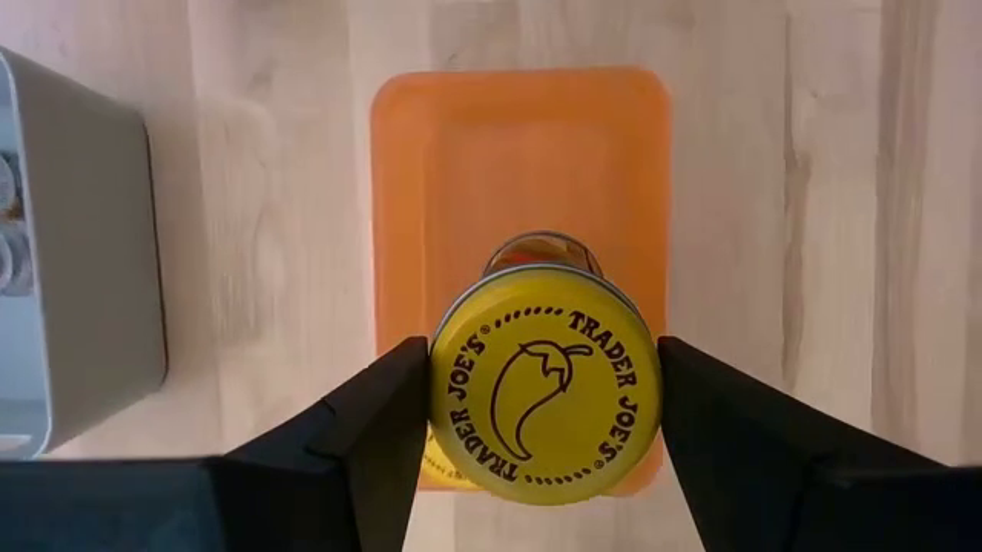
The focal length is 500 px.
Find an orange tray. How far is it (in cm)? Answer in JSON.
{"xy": [516, 152], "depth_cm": 27.0}
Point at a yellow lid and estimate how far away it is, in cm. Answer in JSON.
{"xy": [547, 373], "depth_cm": 9.5}
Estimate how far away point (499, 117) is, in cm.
26.9
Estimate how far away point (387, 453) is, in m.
0.074
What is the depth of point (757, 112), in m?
0.259
